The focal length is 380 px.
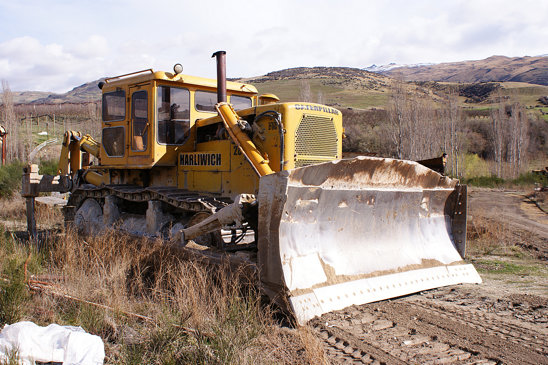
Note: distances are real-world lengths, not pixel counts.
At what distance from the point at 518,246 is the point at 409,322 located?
5.23 metres

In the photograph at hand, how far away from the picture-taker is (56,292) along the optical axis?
3.90 meters

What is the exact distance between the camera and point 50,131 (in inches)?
1619

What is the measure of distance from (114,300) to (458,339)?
315 centimetres

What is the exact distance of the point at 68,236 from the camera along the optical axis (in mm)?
5645

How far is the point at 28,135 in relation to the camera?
33.6 meters

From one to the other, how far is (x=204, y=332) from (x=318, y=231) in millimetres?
1667

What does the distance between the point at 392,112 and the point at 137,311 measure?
79.5 feet

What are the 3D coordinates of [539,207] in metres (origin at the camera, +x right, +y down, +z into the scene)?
(10.09, 0.97, 14.41)

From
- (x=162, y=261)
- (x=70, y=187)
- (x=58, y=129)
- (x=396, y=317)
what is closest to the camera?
(x=396, y=317)

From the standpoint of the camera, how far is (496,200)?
17.0 meters

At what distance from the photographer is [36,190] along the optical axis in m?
7.33

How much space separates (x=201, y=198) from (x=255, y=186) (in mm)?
796

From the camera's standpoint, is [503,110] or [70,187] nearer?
[70,187]

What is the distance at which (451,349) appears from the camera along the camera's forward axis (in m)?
3.02

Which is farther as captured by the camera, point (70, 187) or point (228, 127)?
point (70, 187)

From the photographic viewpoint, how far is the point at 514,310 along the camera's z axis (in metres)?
3.92

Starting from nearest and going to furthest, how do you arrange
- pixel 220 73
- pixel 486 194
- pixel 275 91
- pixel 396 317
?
pixel 396 317
pixel 220 73
pixel 486 194
pixel 275 91

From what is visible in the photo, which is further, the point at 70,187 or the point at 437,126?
the point at 437,126

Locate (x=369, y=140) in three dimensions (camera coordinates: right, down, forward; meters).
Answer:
(8.76, -3.82, 34.66)

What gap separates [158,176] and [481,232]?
23.0 feet

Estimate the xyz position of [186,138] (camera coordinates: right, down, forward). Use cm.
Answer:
(-155, -77, 666)

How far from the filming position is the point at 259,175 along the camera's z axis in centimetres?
489
